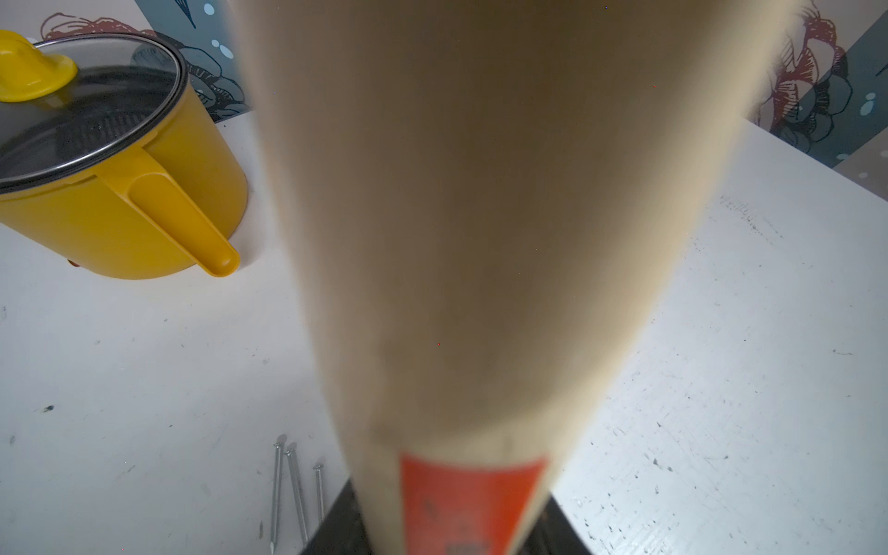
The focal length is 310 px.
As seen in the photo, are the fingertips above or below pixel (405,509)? above
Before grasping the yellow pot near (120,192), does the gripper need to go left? yes
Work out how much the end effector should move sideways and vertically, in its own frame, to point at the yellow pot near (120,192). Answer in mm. left 198 millimeters / up 42 millimeters
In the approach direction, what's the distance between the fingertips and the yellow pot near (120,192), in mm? 129 millimeters
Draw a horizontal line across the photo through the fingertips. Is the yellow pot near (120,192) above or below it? above
